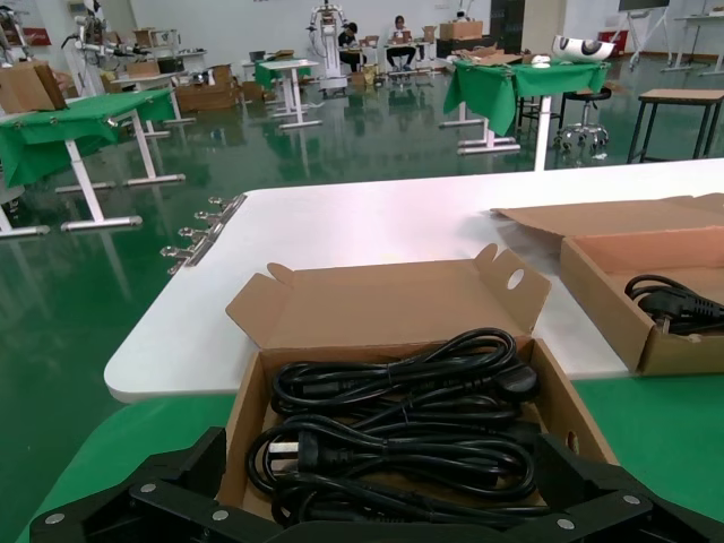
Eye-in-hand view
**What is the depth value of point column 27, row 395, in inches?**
59.7 inches

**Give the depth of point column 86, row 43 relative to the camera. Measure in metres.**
4.305 metres

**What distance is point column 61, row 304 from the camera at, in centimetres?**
203.6 centimetres

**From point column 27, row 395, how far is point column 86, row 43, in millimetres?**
4138 millimetres

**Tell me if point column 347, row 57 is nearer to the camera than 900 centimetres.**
yes

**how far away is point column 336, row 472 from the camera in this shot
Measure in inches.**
11.9 inches

